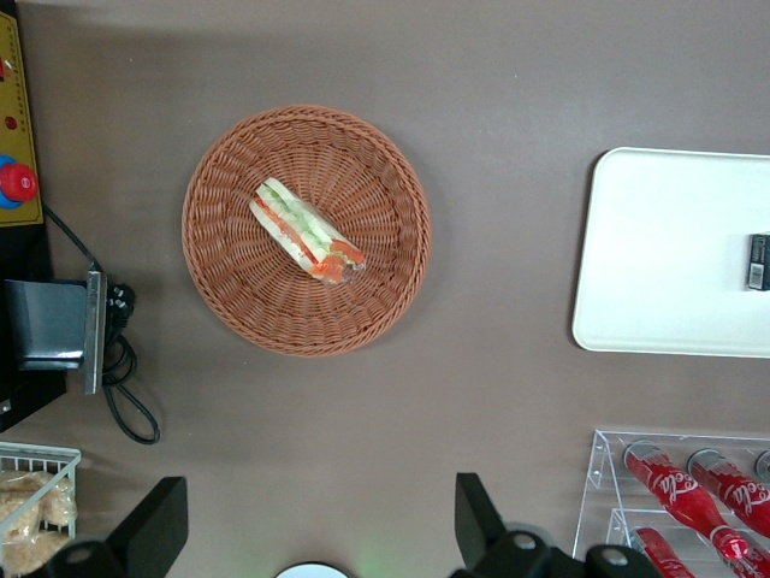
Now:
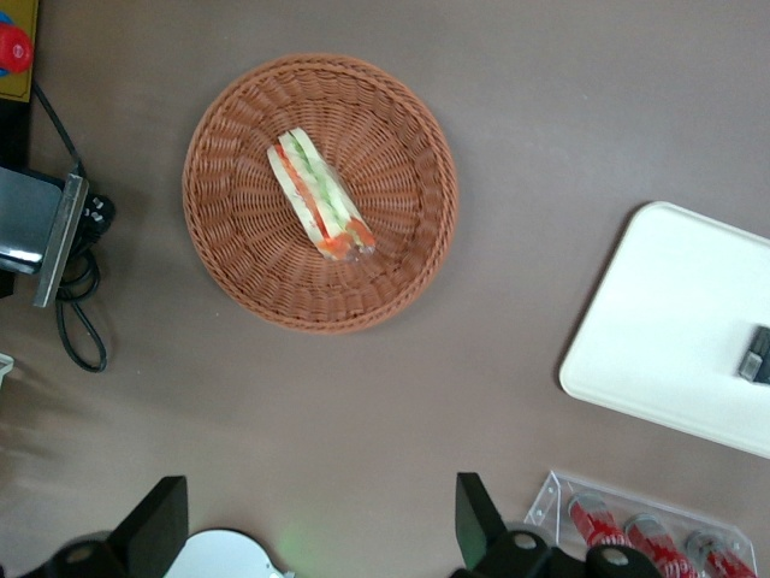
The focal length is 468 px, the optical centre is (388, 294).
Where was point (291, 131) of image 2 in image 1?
[265, 182]
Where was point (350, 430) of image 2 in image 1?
[394, 438]
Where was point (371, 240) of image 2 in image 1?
[361, 257]
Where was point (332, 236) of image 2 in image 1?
[321, 261]
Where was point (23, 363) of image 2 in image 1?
[89, 452]
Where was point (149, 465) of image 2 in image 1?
[220, 519]
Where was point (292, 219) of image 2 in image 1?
[287, 258]
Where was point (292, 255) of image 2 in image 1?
[296, 291]
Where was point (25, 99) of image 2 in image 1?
[40, 221]
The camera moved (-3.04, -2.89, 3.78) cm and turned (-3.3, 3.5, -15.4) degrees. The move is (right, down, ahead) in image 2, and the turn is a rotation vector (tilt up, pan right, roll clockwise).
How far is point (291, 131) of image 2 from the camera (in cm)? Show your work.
Same point in image 1: (265, 182)
Lens distortion: small
Corrected for the turn = (265, 182) rotated by (3.3, -3.5, 15.4) degrees = (271, 118)
Disparity in x = 271 - 291 = -20 px
Pixels from centre = 271 - 388 = -117 px
Depth = (focal length × move right - pixels from centre × move ahead) / disparity = (468 × (-3.04) - (-117) × 3.78) / (-20) = (-1422.72 - (-442.26)) / (-20) = -980.46 / (-20) = 49.0 cm
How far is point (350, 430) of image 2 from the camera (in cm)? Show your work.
Same point in image 1: (394, 438)
Lens distortion: small
Corrected for the turn = (394, 438) rotated by (3.3, -3.5, 15.4) degrees = (331, 402)
Disparity in y = 402 - 430 = -28 px
Pixels from centre = 402 - 294 = 108 px
Depth = (focal length × move down - pixels from centre × move ahead) / disparity = (468 × (-2.89) - 108 × 3.78) / (-28) = (-1352.52 - 408.24) / (-28) = -1760.76 / (-28) = 62.9 cm
